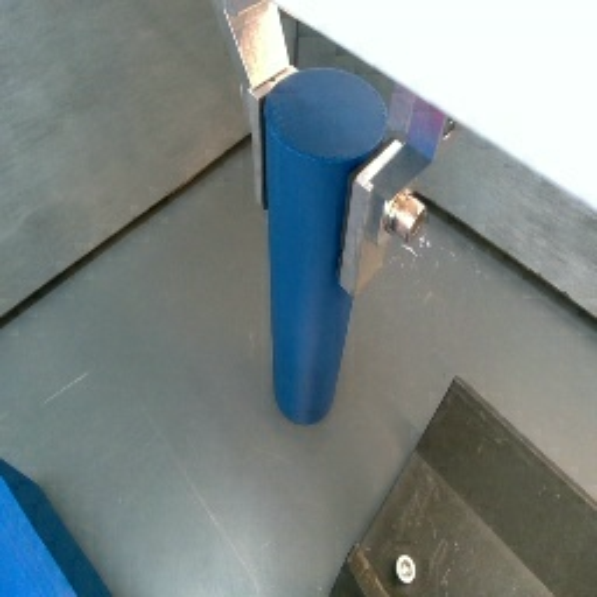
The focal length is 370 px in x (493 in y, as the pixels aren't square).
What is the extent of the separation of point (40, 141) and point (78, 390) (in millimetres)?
143

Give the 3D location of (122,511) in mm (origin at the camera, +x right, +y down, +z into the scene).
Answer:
(-95, 89, 204)

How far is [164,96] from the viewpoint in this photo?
1.027 feet

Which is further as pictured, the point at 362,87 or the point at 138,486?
the point at 138,486

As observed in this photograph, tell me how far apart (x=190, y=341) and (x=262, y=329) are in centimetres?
5.1

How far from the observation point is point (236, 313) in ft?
0.879

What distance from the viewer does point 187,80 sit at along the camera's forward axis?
323 millimetres

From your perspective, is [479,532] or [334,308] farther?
[479,532]

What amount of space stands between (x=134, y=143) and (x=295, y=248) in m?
0.222

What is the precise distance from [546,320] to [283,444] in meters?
0.203

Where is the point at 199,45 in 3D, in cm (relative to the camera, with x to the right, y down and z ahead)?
(-8.3, -17.4, 32.8)

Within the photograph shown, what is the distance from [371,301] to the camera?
0.272 metres

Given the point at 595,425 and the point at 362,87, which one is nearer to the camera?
the point at 362,87

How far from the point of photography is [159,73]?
0.310 m

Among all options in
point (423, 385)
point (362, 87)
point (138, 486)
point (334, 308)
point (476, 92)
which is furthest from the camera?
point (423, 385)

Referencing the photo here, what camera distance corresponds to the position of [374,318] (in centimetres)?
26.6

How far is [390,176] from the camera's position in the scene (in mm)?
112

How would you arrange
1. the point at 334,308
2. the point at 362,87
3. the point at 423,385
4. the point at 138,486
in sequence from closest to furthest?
the point at 362,87 < the point at 334,308 < the point at 138,486 < the point at 423,385

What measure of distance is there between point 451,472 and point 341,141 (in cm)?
15.7

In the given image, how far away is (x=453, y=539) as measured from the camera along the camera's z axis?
191mm

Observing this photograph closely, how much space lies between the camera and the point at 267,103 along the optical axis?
13.1 cm

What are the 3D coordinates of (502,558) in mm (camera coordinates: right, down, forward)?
(109, 100, 187)

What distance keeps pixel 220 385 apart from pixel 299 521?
0.267 ft
